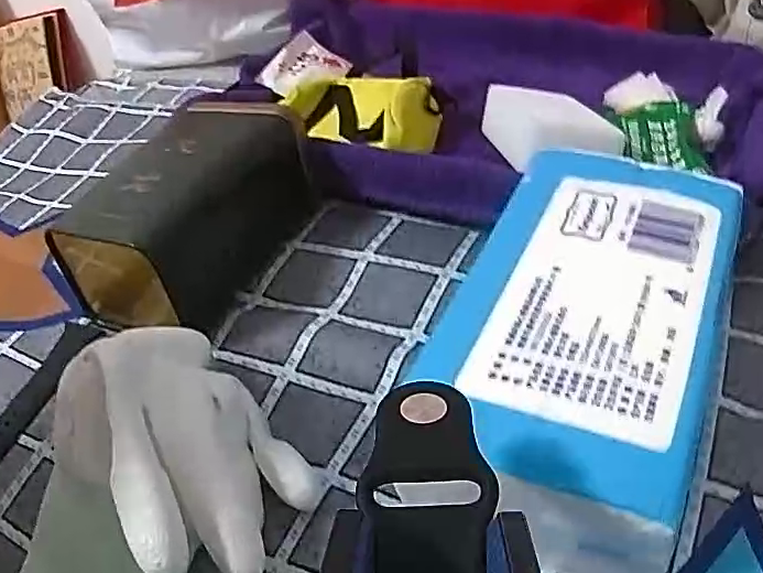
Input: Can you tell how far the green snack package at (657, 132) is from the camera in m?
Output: 0.340 meters
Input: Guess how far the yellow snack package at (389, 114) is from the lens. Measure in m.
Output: 0.361 meters
